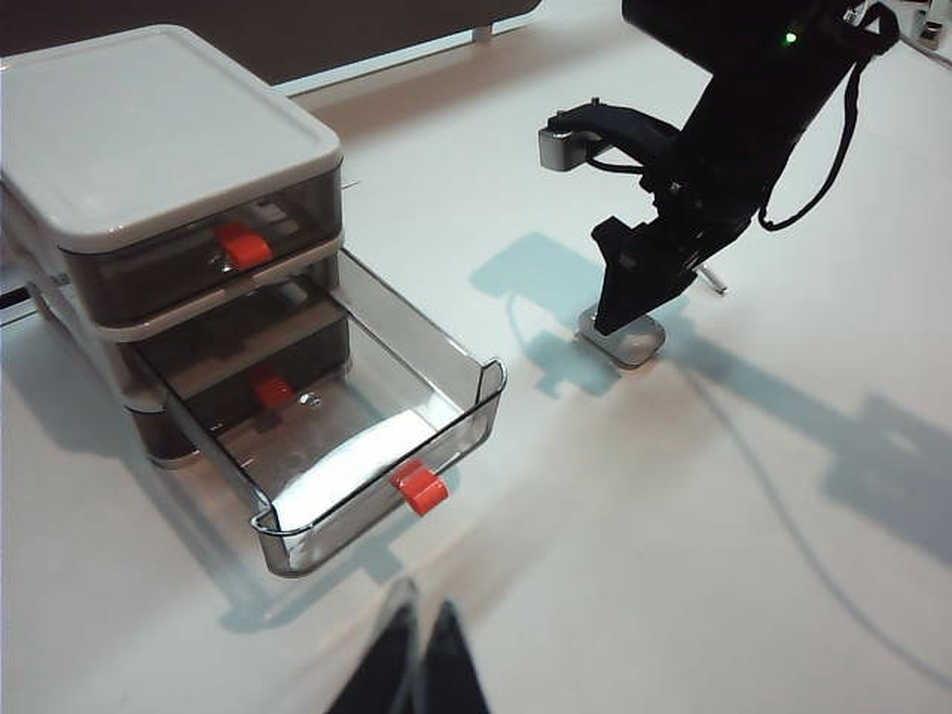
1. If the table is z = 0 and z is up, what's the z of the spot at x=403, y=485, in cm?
7.6 centimetres.
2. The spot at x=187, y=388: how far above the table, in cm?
5.6 centimetres.
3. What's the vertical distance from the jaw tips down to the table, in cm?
23.3 centimetres.
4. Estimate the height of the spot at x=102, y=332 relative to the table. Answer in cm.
10.3 centimetres.
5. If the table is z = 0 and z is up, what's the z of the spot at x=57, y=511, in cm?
0.0 centimetres.
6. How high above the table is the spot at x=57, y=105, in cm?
15.7 centimetres.
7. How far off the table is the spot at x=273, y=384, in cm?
3.1 centimetres.
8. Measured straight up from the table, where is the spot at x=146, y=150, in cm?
15.7 centimetres.
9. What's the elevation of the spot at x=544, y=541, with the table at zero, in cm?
0.0 centimetres.
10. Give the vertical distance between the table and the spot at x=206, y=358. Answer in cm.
5.9 centimetres.
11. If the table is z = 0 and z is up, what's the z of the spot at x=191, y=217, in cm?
15.1 centimetres.
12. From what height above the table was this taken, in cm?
32.8 centimetres.
